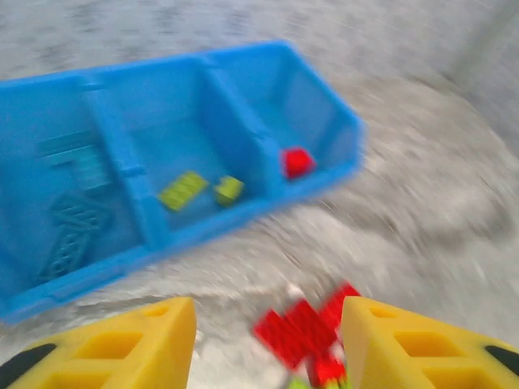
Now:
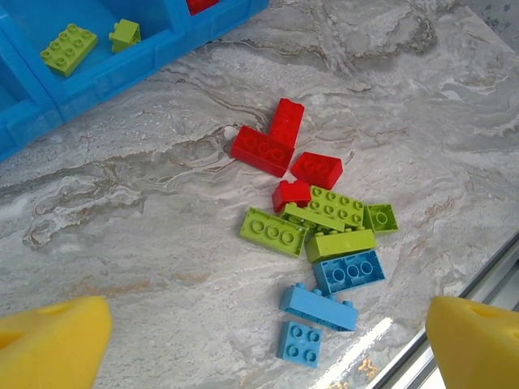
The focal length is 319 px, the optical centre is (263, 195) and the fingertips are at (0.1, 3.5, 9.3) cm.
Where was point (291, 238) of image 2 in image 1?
out of view
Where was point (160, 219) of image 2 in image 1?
[214, 366]
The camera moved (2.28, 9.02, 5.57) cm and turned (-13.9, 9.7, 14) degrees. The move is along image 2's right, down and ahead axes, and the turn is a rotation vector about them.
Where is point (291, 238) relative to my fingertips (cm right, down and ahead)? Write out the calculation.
Same point in image 1: out of view, so can't triangulate
Depth by eye: about 32.5 cm
Right of the camera = (x - centre x) * depth / focal length = (291 - 263) * 32.5 / 319 = 2.9 cm
Down from the camera = (y - centre y) * depth / focal length = (238 - 195) * 32.5 / 319 = 4.4 cm
From the fingertips = (right, down, depth) - fingertips = (2.9, 4.4, 32.5) - (0.1, 3.5, 9.3) = (2.8, 0.9, 23.2) cm
Between the fingers? no
